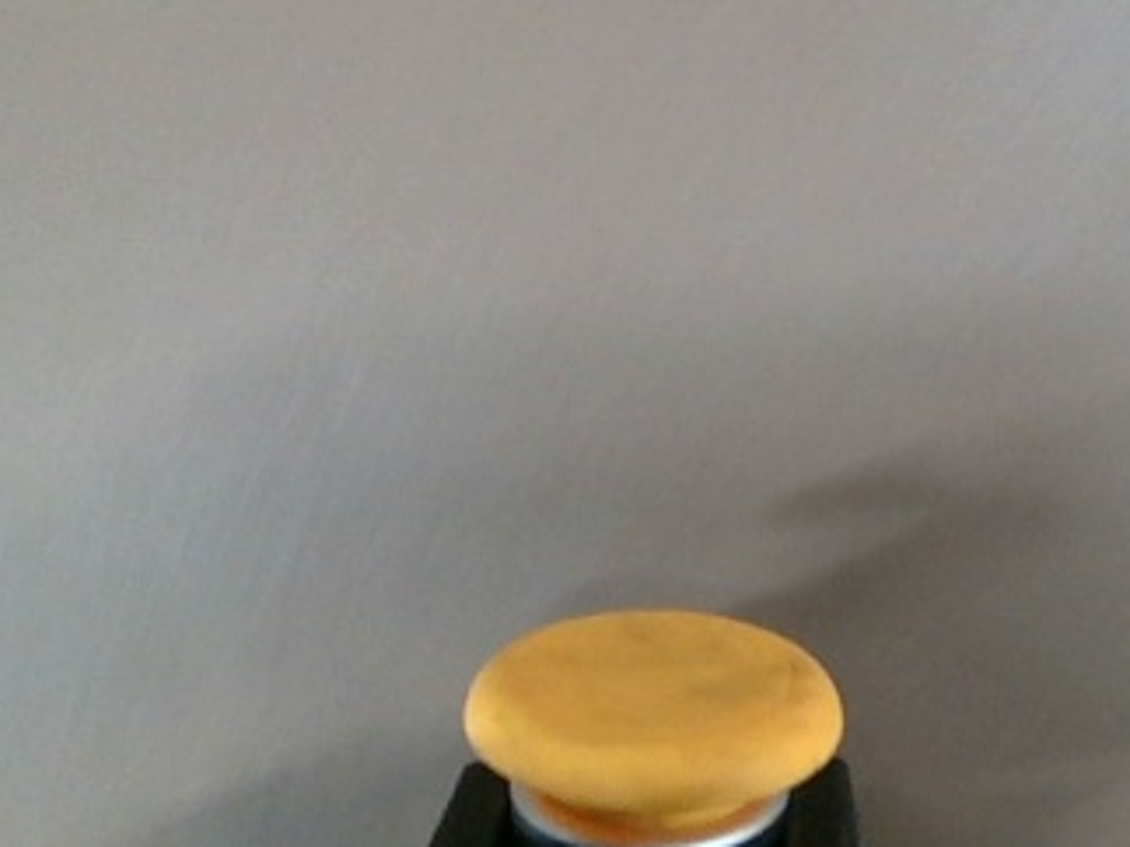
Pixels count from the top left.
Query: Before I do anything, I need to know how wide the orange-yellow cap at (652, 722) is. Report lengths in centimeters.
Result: About 3.7 cm.
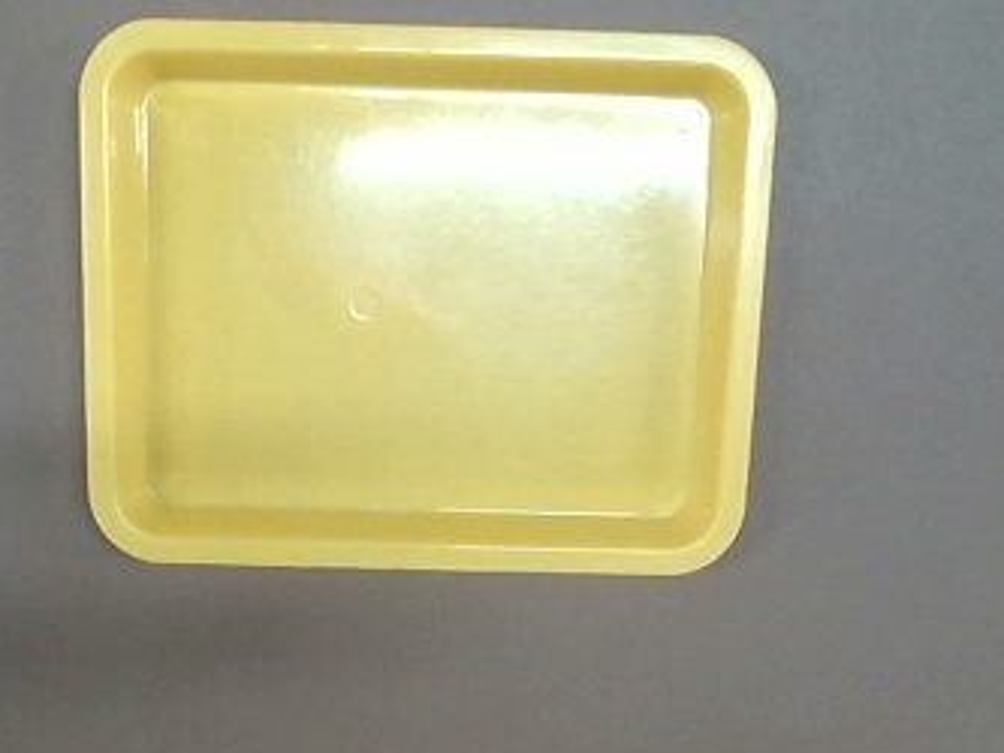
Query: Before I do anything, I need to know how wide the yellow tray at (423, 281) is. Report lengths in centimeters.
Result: About 33.0 cm.
